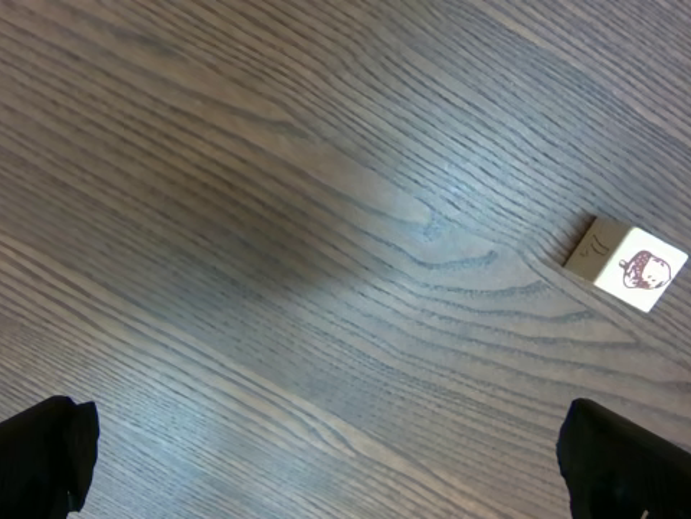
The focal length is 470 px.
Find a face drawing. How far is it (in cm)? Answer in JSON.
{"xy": [648, 274], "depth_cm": 20.7}
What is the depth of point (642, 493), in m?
0.07
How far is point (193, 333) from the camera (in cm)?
24.9
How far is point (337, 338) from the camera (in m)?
0.25
